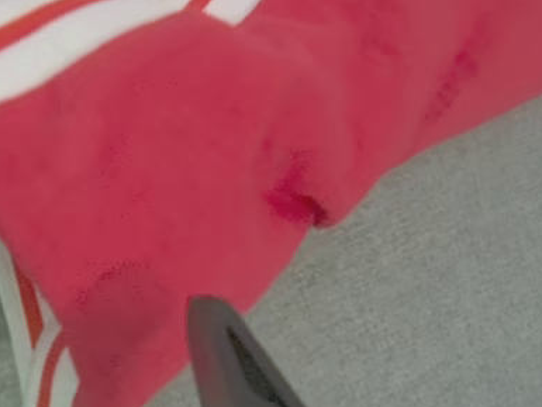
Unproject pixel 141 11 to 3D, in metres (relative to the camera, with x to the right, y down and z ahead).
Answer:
(-0.024, -0.037, 0.133)

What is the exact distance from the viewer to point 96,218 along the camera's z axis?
121mm

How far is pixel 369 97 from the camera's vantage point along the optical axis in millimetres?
191

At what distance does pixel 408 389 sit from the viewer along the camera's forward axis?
0.222 m

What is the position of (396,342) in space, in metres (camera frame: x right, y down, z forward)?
(0.036, 0.041, 0.220)

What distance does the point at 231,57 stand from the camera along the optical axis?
143mm

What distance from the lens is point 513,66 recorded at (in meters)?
0.242

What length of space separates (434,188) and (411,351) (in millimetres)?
51

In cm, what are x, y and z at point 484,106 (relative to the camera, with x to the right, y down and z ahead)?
(6.2, -2.9, 23.6)

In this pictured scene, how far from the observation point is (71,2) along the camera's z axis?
0.410 feet

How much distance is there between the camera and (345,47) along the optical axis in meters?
0.189

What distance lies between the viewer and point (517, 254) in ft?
0.843

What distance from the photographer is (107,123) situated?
122 millimetres
